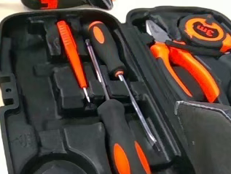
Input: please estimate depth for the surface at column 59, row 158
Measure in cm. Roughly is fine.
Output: The depth is 22 centimetres.
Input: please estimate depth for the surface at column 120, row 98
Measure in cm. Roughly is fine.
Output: The depth is 28 centimetres.
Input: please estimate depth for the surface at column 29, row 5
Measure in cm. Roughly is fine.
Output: The depth is 37 centimetres.
